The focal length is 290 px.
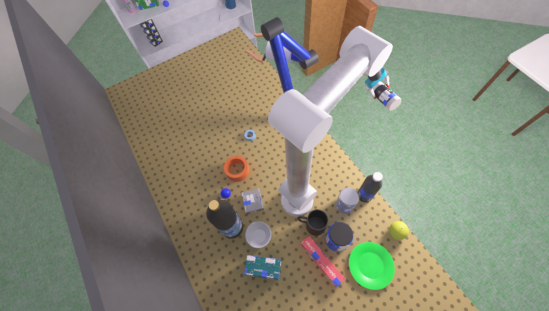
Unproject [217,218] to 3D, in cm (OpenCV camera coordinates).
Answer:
(-17.9, 20.0, 91.4)

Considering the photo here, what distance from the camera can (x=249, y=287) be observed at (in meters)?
1.058

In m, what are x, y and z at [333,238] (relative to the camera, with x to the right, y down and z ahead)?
(0.206, 0.287, 1.005)

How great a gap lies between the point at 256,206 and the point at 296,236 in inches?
7.74

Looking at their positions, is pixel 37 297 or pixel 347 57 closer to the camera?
pixel 347 57

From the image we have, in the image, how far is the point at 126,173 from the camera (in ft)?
3.516

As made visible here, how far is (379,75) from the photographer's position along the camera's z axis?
0.911 meters

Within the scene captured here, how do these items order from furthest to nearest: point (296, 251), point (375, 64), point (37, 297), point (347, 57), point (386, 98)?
point (37, 297) > point (296, 251) > point (386, 98) > point (375, 64) > point (347, 57)

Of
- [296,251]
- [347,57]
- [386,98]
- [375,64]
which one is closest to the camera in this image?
[347,57]

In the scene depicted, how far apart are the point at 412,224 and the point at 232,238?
1.348m

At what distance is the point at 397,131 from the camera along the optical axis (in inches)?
88.28

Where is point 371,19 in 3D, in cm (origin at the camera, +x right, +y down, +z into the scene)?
(67.2, -94.2, 200.7)

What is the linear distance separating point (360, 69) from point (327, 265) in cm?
68.9

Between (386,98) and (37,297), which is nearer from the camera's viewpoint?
(386,98)

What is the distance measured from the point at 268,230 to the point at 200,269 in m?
0.294

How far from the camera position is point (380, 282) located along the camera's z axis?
3.390ft

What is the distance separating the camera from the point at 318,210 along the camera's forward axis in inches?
42.38

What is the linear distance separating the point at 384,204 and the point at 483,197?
1277 millimetres

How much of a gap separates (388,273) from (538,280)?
1.401 meters

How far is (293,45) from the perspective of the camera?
42.89 inches

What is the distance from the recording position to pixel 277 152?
1300mm

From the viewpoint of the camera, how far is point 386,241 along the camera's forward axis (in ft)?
3.625

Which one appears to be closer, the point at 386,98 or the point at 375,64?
the point at 375,64
